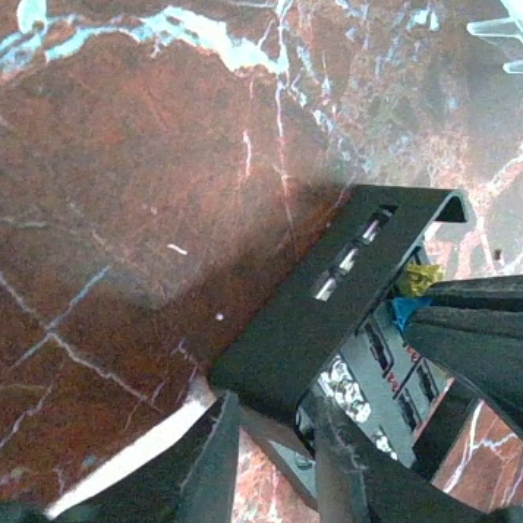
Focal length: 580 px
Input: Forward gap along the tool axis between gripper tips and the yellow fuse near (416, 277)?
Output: 38 millimetres
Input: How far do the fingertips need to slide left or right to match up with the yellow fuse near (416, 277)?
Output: 47 millimetres to the right
